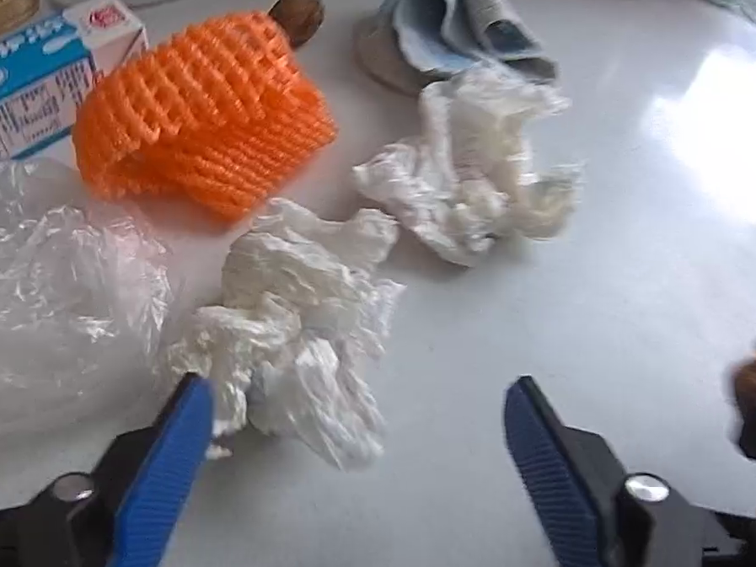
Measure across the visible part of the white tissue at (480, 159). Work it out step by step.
Real size: about 7.5 cm
Endpoints: (418, 106), (561, 229)
Size in pixels = sqrt((561 - 418)^2 + (229 - 106)^2) = 189 px
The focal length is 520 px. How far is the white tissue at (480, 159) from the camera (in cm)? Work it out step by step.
Depth = focal length * real size / size in pixels = 520 * 7.5 / 189 = 20.6 cm
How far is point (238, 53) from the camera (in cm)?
18.4
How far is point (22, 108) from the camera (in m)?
0.199
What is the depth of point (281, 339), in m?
0.140
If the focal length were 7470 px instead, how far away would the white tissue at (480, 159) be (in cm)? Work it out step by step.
Depth = focal length * real size / size in pixels = 7470 * 7.5 / 189 = 296.4 cm
